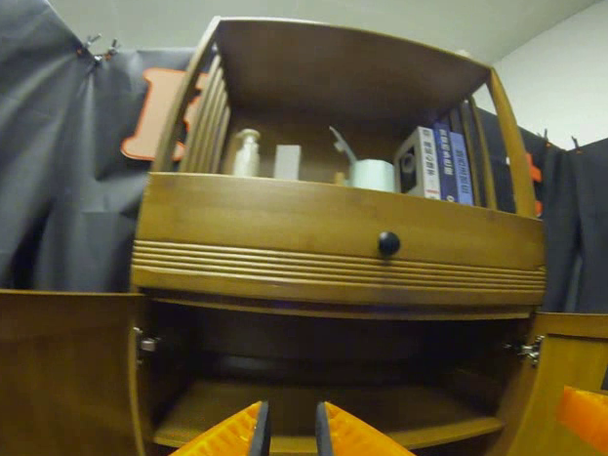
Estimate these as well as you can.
Where along the depth axis is the surface at (143,96), counting from the camera? No need to be exact.
Answer:
I'd say 73 centimetres.
Next: the surface at (429,245) or the surface at (344,449), which is closer to the camera?
Answer:
The closer one is the surface at (344,449).
what's the real distance the surface at (416,347) to the surface at (96,64)
No need to be exact.
Answer:
They're about 124 centimetres apart.
